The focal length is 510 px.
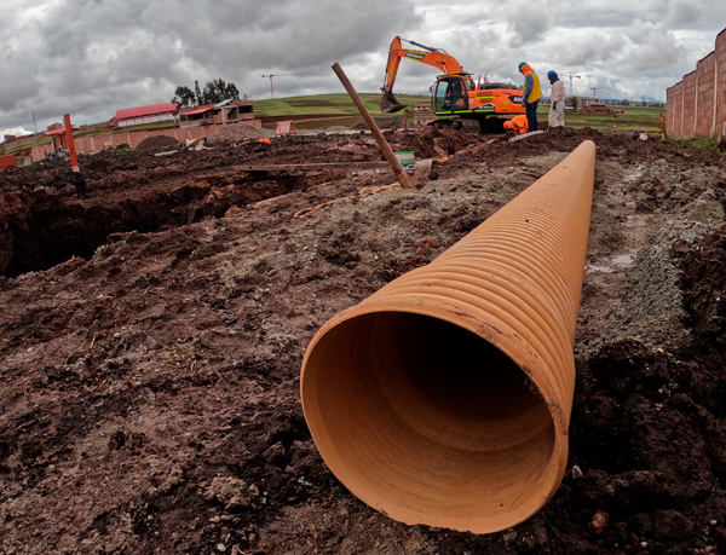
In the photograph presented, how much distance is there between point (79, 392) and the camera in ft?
11.5

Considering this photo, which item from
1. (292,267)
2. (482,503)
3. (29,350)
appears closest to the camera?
(482,503)

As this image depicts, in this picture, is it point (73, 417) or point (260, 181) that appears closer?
point (73, 417)

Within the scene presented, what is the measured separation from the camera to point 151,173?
43.0 feet

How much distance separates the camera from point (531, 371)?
63.1 inches

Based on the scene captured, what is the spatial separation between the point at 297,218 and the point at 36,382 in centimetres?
446

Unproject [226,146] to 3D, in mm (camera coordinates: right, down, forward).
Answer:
(-5984, -5744, 22281)

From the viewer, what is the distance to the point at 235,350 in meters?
3.99

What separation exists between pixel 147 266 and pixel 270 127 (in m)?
39.9

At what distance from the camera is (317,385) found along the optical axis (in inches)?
89.0

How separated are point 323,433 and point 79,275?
501 centimetres

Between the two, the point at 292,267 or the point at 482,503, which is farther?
the point at 292,267

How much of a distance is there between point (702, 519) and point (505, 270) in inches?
49.5

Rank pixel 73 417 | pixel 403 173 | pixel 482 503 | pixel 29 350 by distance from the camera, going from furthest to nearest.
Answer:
1. pixel 403 173
2. pixel 29 350
3. pixel 73 417
4. pixel 482 503

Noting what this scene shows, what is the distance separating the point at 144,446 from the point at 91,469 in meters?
0.28

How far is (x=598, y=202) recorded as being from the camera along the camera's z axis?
8.41 meters

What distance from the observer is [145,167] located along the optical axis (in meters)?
15.0

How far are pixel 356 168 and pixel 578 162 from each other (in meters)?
5.36

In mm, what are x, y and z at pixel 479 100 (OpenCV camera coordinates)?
(4438, -6714, 19266)

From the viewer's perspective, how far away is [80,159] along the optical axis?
22.2 m

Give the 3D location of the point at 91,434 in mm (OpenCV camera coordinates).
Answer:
(-1613, 934, 3010)

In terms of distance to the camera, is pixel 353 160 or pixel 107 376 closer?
pixel 107 376

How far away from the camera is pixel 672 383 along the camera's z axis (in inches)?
111
